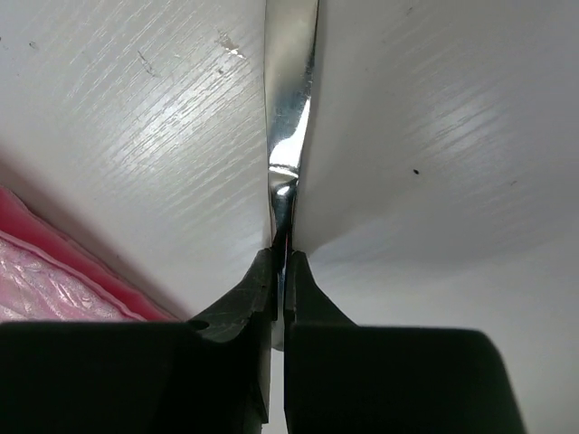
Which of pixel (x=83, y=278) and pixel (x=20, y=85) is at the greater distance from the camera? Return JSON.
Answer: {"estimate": "pixel (x=83, y=278)"}
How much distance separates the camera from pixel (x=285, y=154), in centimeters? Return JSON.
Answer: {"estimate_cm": 12.4}
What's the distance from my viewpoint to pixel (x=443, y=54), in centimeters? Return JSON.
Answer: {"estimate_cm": 10.8}
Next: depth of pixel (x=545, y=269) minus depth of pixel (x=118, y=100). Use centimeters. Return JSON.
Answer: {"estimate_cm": 2.7}
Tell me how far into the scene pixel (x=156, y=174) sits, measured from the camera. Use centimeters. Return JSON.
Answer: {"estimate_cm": 13.7}
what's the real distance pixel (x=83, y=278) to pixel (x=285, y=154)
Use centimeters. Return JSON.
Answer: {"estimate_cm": 10.2}
